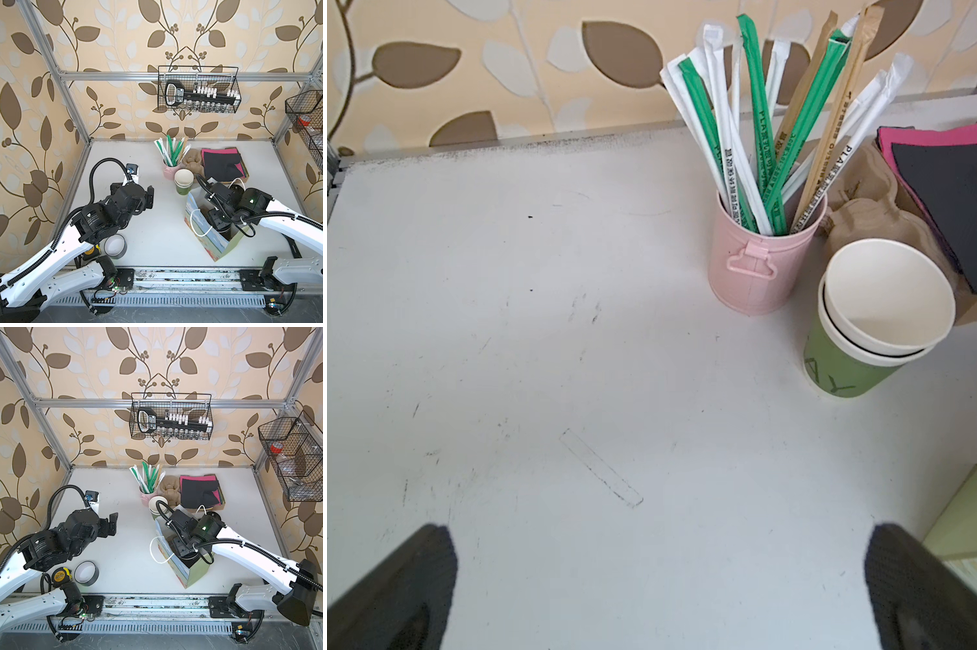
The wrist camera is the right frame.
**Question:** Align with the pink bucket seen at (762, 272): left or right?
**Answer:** right

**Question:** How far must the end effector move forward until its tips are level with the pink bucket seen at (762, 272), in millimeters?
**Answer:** roughly 299 mm

